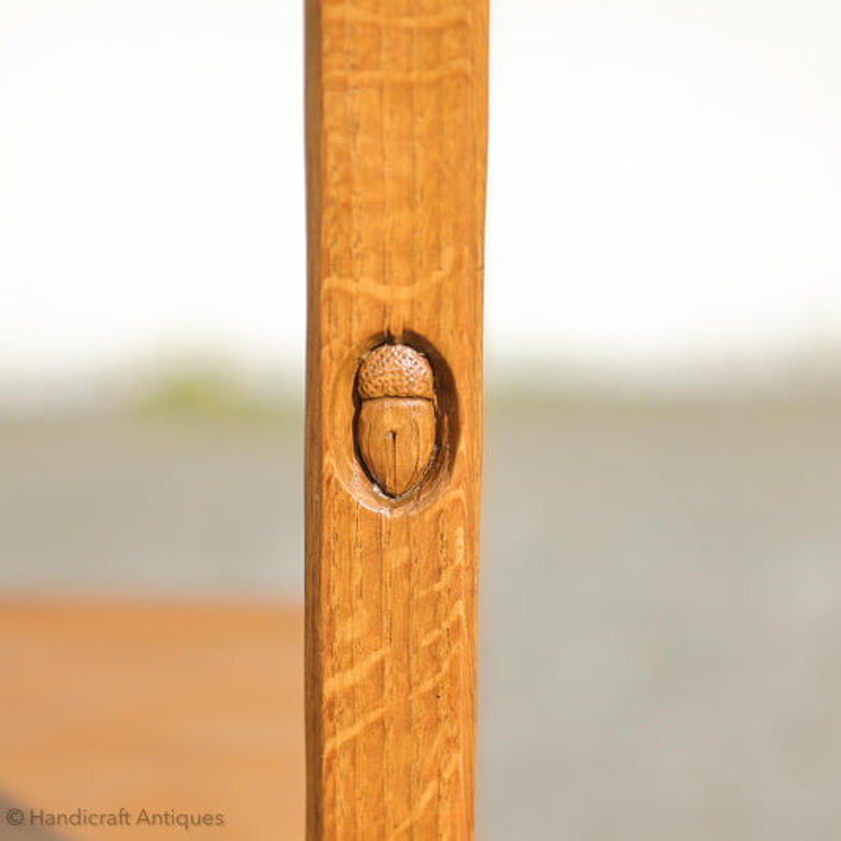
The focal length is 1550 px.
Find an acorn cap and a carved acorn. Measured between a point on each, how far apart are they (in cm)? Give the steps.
Acorn cap: at (395, 374), depth ≈ 37.5 cm
Carved acorn: at (396, 417), depth ≈ 37.5 cm
Gap in the image plane ≈ 1.0 cm
Depth gap = 37.5 - 37.5 = 0.0 cm
Total distance = √(gap in the image plane² + depth gap²) = √(1.0² + 0.0²) = 1.0 cm
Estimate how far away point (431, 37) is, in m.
0.372
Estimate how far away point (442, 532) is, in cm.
38.1
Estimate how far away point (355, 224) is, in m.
0.372
